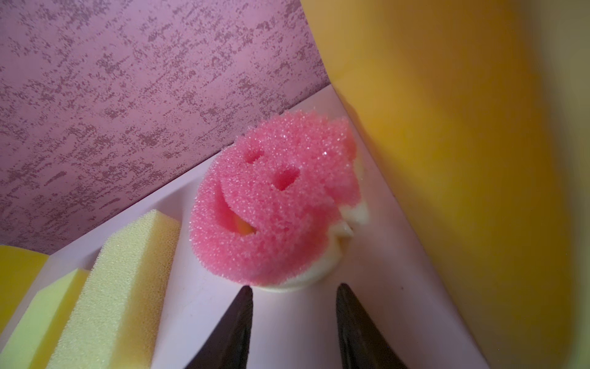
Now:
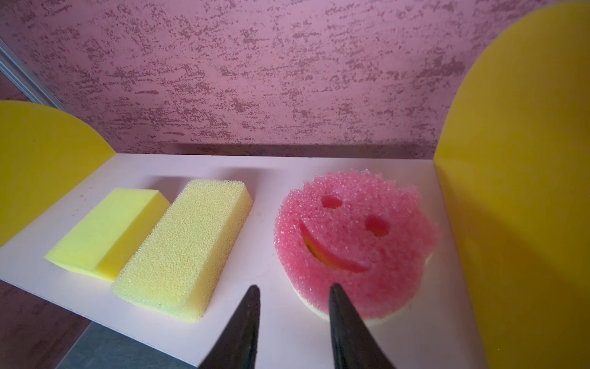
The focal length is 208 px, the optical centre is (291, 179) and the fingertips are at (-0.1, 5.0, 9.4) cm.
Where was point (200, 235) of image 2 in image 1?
[117, 289]
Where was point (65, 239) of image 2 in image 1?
out of view
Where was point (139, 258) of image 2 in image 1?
[58, 353]
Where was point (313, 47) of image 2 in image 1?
[174, 41]
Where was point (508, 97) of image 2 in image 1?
out of view
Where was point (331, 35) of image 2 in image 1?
[182, 19]
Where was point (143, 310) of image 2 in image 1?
out of view
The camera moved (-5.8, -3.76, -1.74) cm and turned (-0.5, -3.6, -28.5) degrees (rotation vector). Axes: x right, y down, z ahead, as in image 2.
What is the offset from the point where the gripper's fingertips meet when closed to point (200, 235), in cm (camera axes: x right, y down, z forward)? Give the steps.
Match in image 1: (117, 289)
Lens distortion: small
With the camera's turn undone = (117, 289) rotated by (0.5, 3.6, 28.5) degrees = (110, 193)
Disparity in x = 110 - 200 = -90 px
Pixels from centre = 110 - 291 = -181 px
Depth = (focal length × move right - pixels from centre × move ahead) / disparity = (208 × (-5.8) - (-181) × (-1.74)) / (-90) = (-1206.4 - 314.94) / (-90) = -1521.34 / (-90) = 16.9 cm
Right of the camera ≈ -7.4 cm
Down from the camera ≈ 4.3 cm
From the fingertips = (right, down, depth) - fingertips = (-7.4, 4.3, 16.9) - (-0.1, 5.0, 9.4) = (-7.3, -0.7, 7.5) cm
Between the fingers? no
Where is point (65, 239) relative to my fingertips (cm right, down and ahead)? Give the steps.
Match in image 1: out of view, so can't triangulate
Depth by eye ≈ 20.5 cm
Right of the camera ≈ -22.3 cm
Down from the camera ≈ 5.6 cm
From the fingertips = (right, down, depth) - fingertips = (-22.3, 5.6, 20.5) - (-0.1, 5.0, 9.4) = (-22.2, 0.6, 11.1) cm
Between the fingers? no
